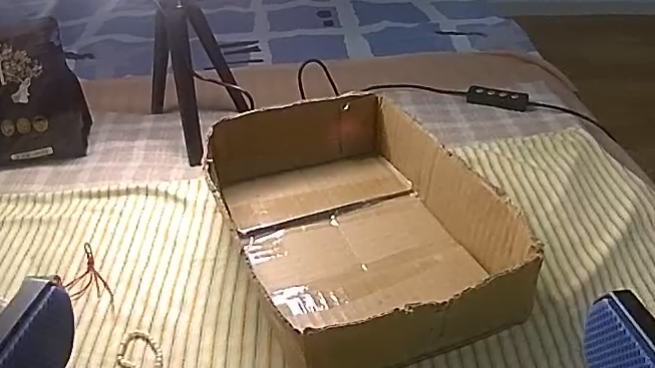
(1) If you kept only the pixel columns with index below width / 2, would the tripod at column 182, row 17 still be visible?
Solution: yes
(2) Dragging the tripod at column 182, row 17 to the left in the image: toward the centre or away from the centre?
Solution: away from the centre
